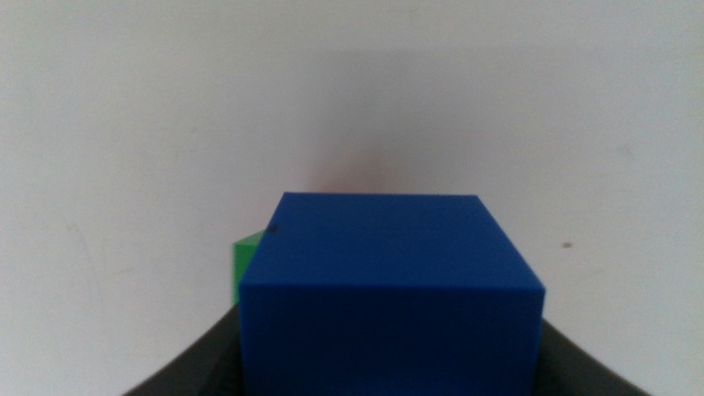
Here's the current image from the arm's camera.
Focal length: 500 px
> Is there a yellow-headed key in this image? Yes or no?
No
> closest to cam between the surface at x=119, y=315 and the blue cube near x=392, y=292?
The blue cube near x=392, y=292
> Where along the depth axis is the surface at x=95, y=31, counting from the camera? Round it.
About 0.30 meters
